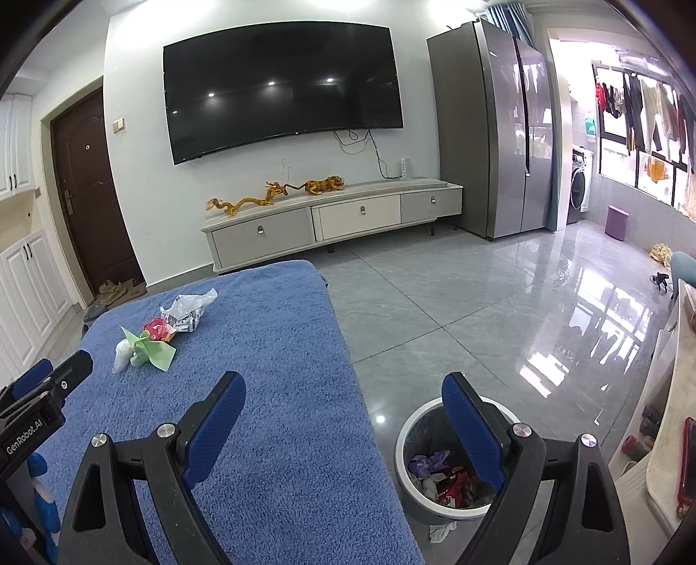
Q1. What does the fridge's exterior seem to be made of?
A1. Metal

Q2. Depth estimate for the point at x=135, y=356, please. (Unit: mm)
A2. Approximately 292 mm

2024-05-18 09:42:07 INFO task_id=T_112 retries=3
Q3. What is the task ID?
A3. T_112

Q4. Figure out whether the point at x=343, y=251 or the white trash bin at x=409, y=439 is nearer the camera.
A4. The white trash bin at x=409, y=439

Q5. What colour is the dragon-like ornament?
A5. Gold

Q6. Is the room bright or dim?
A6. Bright

